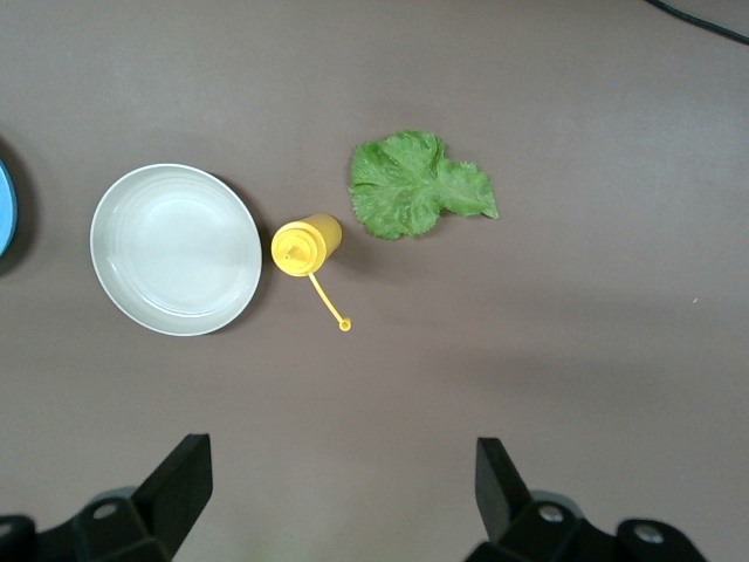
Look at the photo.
How far are you from the yellow squeeze bottle? Measure from the fingertips.
a. 53 millimetres b. 503 millimetres c. 113 millimetres d. 238 millimetres
d
How much do the fingers need to go left or right to get in line with the leaf?
a. 44 millimetres right b. 44 millimetres left
a
the depth at the leaf?
a. 497 millimetres b. 254 millimetres
a
